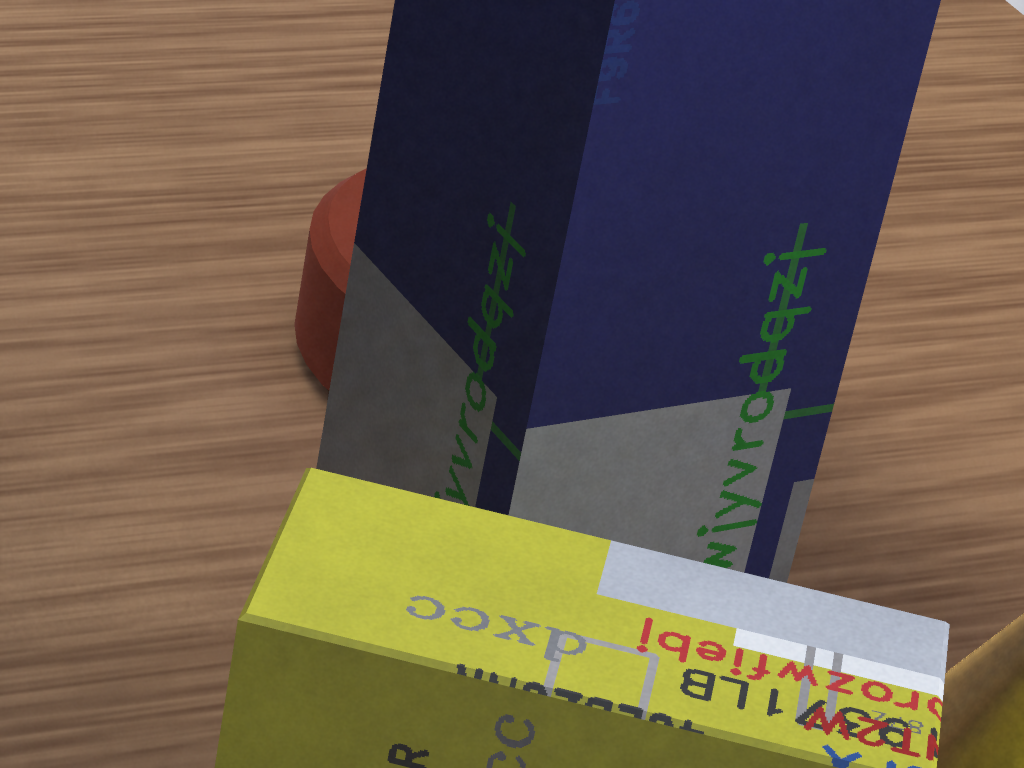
whether point (781, 391) is farther from the viewer than point (210, 373)
(Y/N) -> N.
Between point (414, 435) and point (878, 275), what's closest to the camera? -> Point (414, 435).
Is point (219, 274) or point (540, 118) the nearer one? -> Point (540, 118).
In this photo, does point (895, 598) lie less than 100 cm from the point the shot was taken from? (Y/N) -> Y.
